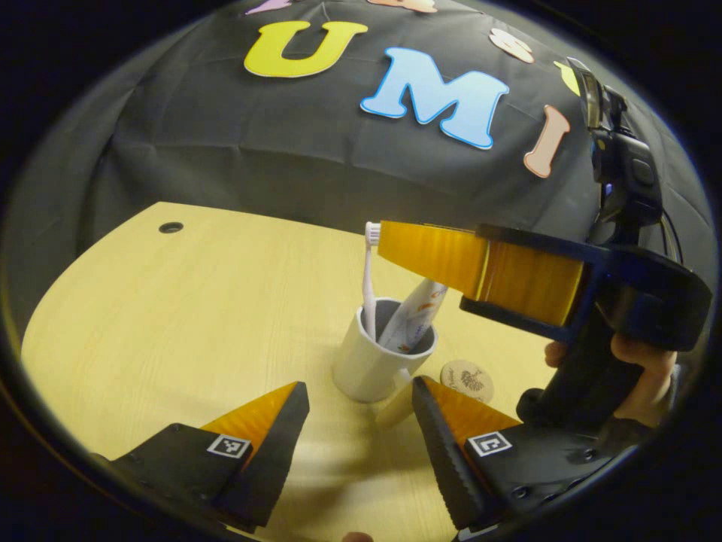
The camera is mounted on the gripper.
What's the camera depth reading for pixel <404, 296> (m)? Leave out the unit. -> 0.46
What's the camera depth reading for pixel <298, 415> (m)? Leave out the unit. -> 0.11
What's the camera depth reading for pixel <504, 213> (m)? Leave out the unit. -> 0.66
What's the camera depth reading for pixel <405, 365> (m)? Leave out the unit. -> 0.19
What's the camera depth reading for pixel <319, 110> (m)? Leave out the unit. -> 0.46
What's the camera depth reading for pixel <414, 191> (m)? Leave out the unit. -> 0.61
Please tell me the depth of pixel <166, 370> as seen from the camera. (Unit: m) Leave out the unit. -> 0.17
